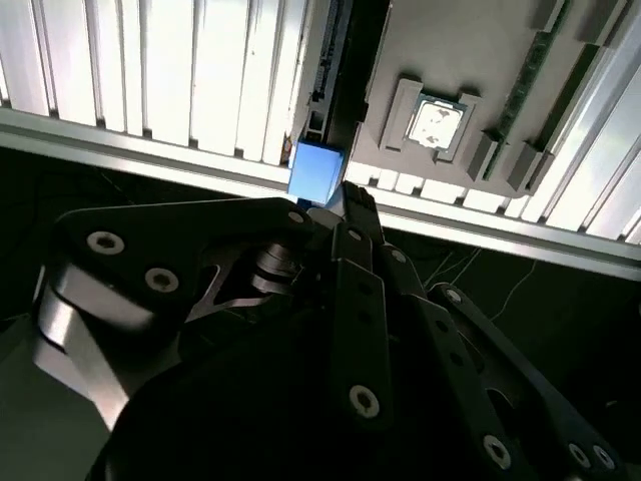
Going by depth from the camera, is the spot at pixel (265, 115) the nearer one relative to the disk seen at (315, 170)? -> Nope.
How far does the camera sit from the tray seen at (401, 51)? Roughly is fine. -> Approx. 11 inches.
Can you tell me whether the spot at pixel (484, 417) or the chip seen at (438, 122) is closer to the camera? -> The spot at pixel (484, 417).
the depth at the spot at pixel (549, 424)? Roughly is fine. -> Approx. 3 inches.
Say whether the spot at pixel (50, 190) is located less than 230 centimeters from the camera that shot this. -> Yep.
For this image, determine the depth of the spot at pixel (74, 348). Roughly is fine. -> Approx. 3 inches.
